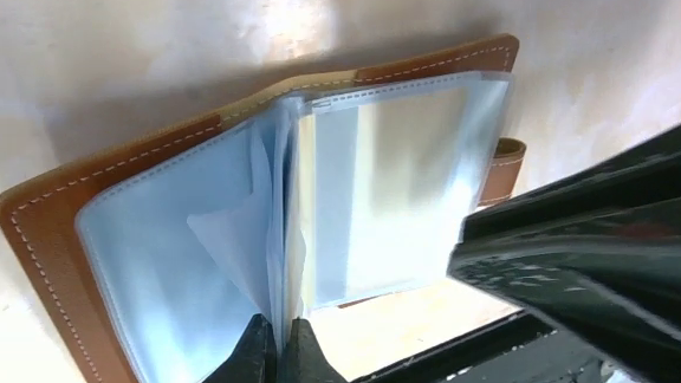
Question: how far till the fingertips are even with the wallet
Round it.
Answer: 0.03 m

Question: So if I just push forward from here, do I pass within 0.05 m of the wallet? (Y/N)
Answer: Y

